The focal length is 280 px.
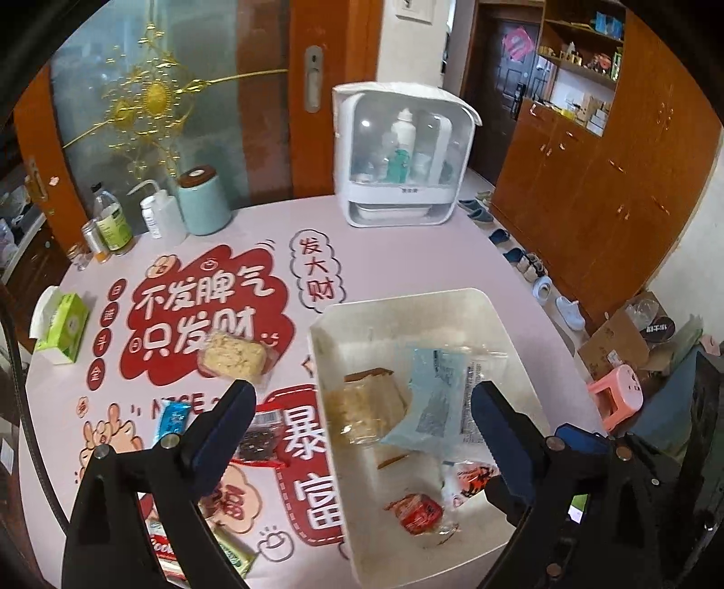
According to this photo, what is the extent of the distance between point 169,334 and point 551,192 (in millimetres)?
2070

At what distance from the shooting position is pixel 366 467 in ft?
0.953

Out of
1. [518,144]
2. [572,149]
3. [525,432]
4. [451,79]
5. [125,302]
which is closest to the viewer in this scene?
[525,432]

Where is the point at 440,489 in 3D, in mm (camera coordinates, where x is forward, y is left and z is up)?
(275, -98, -220)

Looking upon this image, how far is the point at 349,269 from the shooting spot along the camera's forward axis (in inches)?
19.52

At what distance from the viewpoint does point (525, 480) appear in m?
0.060

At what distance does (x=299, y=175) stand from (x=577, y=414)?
771 mm

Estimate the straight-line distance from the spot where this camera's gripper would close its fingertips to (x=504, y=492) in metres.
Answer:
0.097

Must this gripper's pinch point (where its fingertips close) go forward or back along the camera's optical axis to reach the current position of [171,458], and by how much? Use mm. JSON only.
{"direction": "back", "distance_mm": 72}

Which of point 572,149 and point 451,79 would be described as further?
point 451,79

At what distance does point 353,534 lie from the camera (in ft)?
0.753

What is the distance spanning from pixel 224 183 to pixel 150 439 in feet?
1.930

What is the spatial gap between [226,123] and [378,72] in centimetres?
35.4

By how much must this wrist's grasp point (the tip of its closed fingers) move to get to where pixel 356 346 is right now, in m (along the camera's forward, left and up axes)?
(0.262, 0.004, -0.022)

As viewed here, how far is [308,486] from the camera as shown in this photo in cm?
27.3

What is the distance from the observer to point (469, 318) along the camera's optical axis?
39.4 centimetres

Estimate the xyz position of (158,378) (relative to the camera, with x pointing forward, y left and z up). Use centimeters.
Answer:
(33.2, 30.6, -10.8)

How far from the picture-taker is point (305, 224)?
576 millimetres

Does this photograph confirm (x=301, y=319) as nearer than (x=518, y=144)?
Yes

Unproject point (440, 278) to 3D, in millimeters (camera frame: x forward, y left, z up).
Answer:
(499, -149, 52)

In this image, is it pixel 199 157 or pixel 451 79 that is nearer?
pixel 199 157

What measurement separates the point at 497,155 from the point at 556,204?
47.65 inches

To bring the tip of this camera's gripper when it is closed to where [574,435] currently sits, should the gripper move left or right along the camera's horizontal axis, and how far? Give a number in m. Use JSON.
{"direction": "right", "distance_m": 0.160}

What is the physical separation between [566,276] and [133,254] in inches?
84.48

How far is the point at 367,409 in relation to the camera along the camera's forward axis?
0.302 meters

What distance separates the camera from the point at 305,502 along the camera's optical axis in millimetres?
260

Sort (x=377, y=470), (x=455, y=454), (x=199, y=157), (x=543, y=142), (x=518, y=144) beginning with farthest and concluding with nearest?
(x=518, y=144) > (x=543, y=142) > (x=199, y=157) > (x=377, y=470) > (x=455, y=454)
